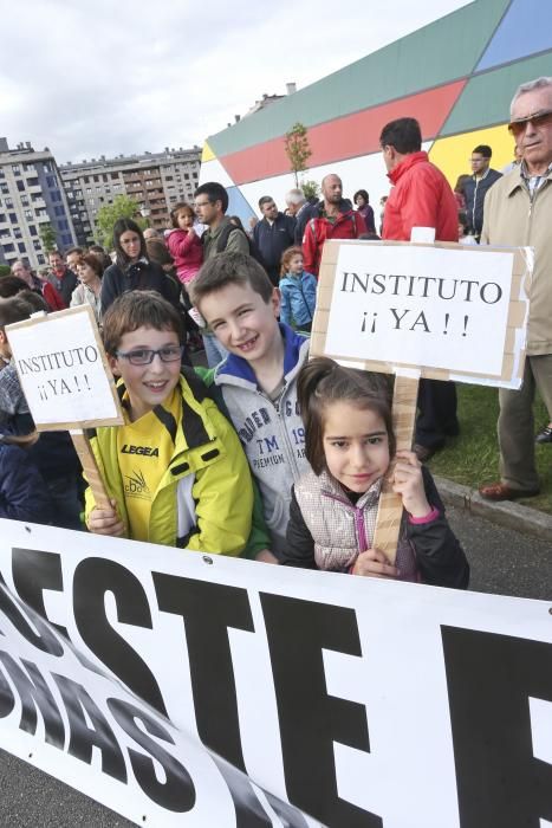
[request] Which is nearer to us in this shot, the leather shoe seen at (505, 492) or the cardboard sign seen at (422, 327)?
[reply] The cardboard sign, I think.
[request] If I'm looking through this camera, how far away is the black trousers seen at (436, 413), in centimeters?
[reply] 301.5cm, roughly.
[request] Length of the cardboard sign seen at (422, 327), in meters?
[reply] I make the cardboard sign seen at (422, 327) about 0.542m.
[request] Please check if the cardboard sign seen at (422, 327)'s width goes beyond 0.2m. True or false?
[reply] True
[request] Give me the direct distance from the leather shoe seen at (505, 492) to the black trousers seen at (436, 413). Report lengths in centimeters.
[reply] roughly 58.5cm
